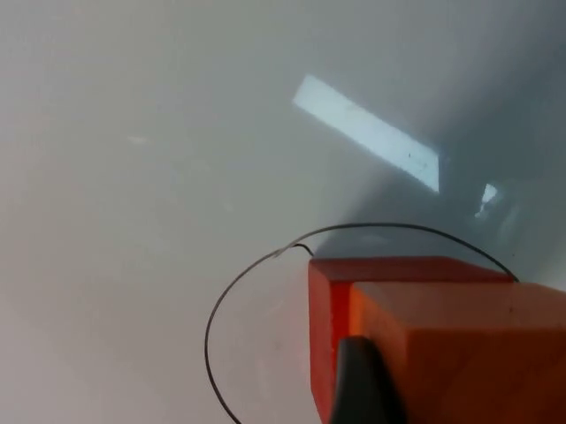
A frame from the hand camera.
Question: Tell me if point [57, 386] is beyond 90 millimeters from the camera.
A: No
B: Yes
Answer: B

Question: Which one is more in the foreground, the circle at [213, 328] or the red cube at [326, 331]?
A: the circle
B: the red cube
Answer: B

Question: Estimate depth: the orange cube at [460, 354].
A: 31 millimeters
B: 98 millimeters
C: 55 millimeters
Answer: B

Question: Quick one: depth of point [226, 276]?
A: 91 millimeters
B: 188 millimeters
Answer: B

Question: What's the camera depth reading for point [539, 407]?
A: 94 millimeters
B: 55 millimeters
Answer: A

Question: depth of point [56, 381]
A: 408 millimeters
B: 276 millimeters
C: 126 millimeters
D: 187 millimeters
Answer: D

